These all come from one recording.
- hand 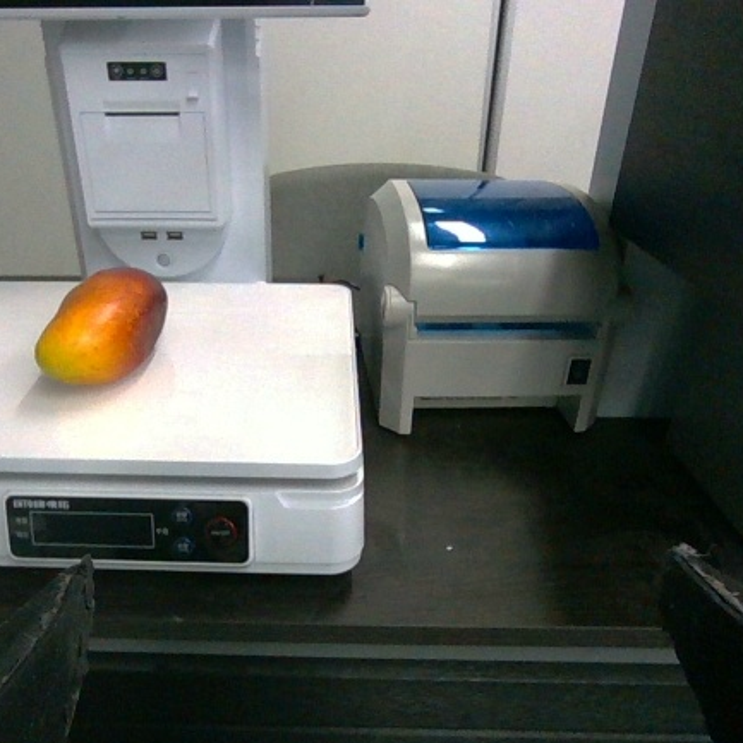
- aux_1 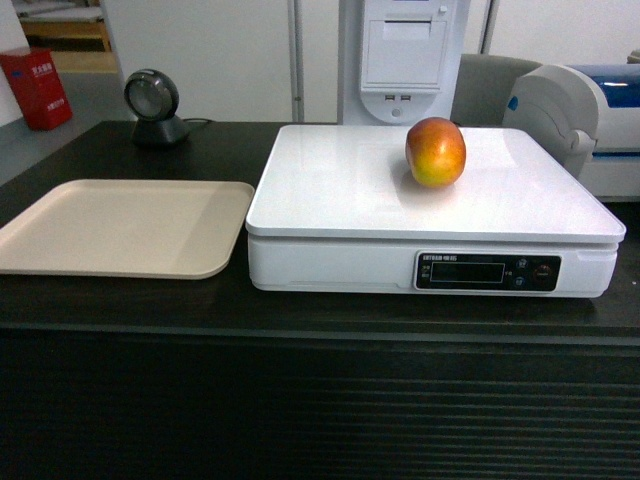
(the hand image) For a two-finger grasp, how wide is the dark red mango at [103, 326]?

about 61 mm

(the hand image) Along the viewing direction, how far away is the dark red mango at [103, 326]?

about 407 mm

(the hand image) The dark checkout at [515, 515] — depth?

about 466 mm

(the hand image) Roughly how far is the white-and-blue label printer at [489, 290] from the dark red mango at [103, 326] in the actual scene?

about 267 mm

